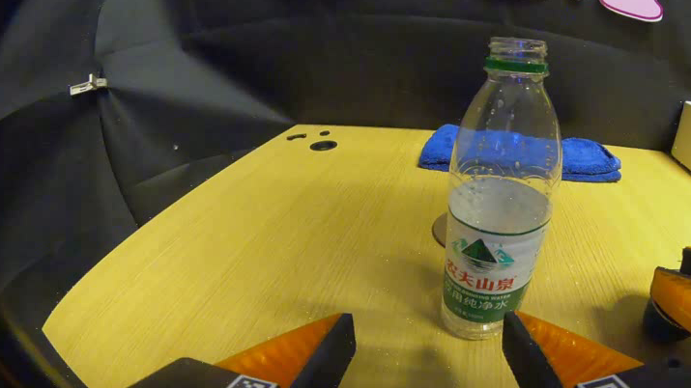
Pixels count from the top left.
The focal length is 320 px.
At what distance from the camera does the spot at (645, 22) appear, in centimetres? Number only.
27.4
Of the two, the spot at (445, 352) and the spot at (624, 73), which is closest to the camera?
spot at (445, 352)
Depth reading at the spot at (350, 15), in centimetres? Number only.
47.8
How far away does the spot at (548, 240) sit from the point where this was shot, in centimetres? Number only.
28.1
Depth difference? the spot at (301, 242) vs. the spot at (477, 197). Measure in centimetres. Number only.
19.0
